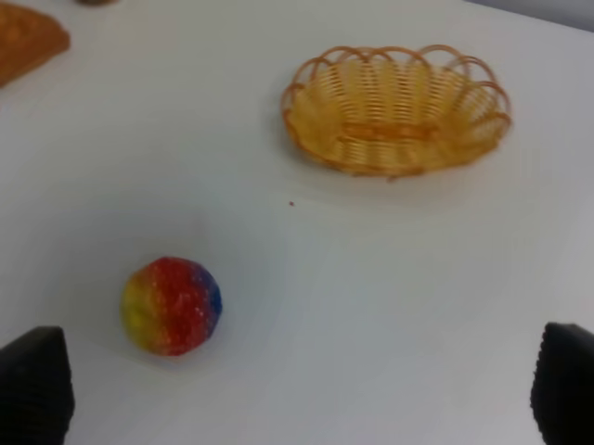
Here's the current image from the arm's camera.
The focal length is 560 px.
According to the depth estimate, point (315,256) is 42 cm from the camera.
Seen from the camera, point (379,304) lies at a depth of 41 cm.
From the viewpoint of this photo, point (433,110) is 46 cm away.
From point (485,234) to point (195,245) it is 22 cm.
